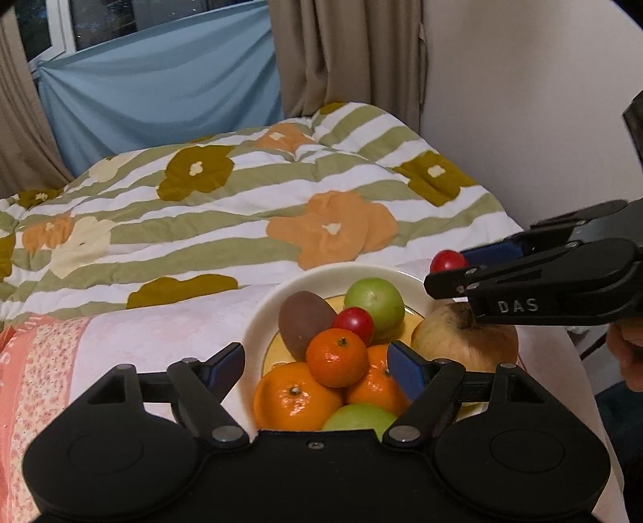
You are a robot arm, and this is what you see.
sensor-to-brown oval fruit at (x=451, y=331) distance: 163 mm.
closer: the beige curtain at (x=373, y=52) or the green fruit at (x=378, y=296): The green fruit.
